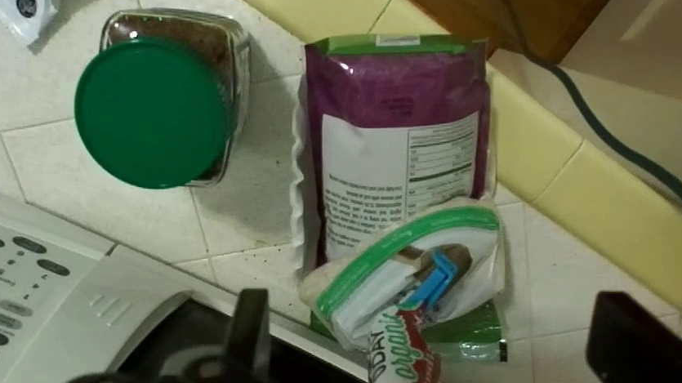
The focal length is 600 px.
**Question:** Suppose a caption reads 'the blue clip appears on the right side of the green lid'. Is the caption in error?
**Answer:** no

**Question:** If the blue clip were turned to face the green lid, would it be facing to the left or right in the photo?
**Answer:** left

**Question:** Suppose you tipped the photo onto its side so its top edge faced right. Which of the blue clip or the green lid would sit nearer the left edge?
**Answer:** the blue clip

